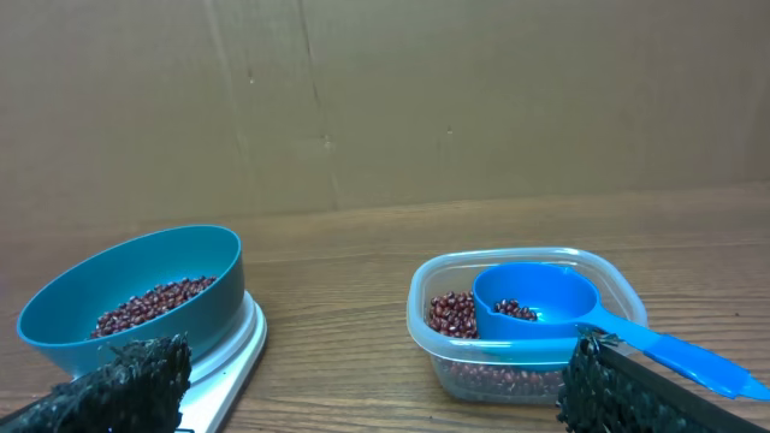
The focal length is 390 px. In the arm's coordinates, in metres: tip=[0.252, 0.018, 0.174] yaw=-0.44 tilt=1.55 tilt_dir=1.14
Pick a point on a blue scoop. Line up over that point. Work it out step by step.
Blue scoop: pixel (546, 286)
Spot straight below the gripper: below the image
Offset right in the image ≈ 0.118 m
Offset up in the image ≈ 0.194 m
Image right, in the arm's axes = (cos(yaw), sin(yaw)) = (cos(-0.44), sin(-0.44)) = (0.905, -0.426)
Image up, in the arm's axes = (-sin(yaw), cos(yaw)) = (0.426, 0.905)
Move = offset right × image right + offset up × image up = 0.118 × (0.905, -0.426) + 0.194 × (0.426, 0.905) = (0.189, 0.125) m
Target = tip + move = (0.252, 0.018) + (0.189, 0.125) = (0.441, 0.143) m
Distance to move = √(0.189² + 0.125²) = 0.227 m
Lined up already (within 0.02 m)? 0.227 ≥ 0.02, so no
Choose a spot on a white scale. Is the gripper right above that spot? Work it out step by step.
White scale: pixel (223, 367)
Spot straight below the gripper: below the image
Offset right in the image ≈ -0.156 m
Offset up in the image ≈ 0.164 m
Image right, in the arm's axes = (cos(yaw), sin(yaw)) = (cos(-0.44), sin(-0.44)) = (0.905, -0.426)
Image up, in the arm's axes = (-sin(yaw), cos(yaw)) = (0.426, 0.905)
Move = offset right × image right + offset up × image up = -0.156 × (0.905, -0.426) + 0.164 × (0.426, 0.905) = (-0.071, 0.215) m
Target = tip + move = (0.252, 0.018) + (-0.071, 0.215) = (0.181, 0.233) m
Distance to move = √((-0.071)² + 0.215²) = 0.226 m
Lined up (within 0.02 m)? 0.226 ≥ 0.02, so no
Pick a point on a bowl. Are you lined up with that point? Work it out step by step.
Bowl: pixel (188, 251)
Spot straight below the gripper: below the image
Offset right in the image ≈ -0.219 m
Offset up in the image ≈ 0.272 m
Image right, in the arm's axes = (cos(yaw), sin(yaw)) = (cos(-0.44), sin(-0.44)) = (0.905, -0.426)
Image up, in the arm's axes = (-sin(yaw), cos(yaw)) = (0.426, 0.905)
Move = offset right × image right + offset up × image up = -0.219 × (0.905, -0.426) + 0.272 × (0.426, 0.905) = (-0.082, 0.339) m
Target = tip + move = (0.252, 0.018) + (-0.082, 0.339) = (0.170, 0.357) m
Distance to move = √((-0.082)² + 0.339²) = 0.349 m
Lined up (within 0.02 m)? 0.349 ≥ 0.02, so no
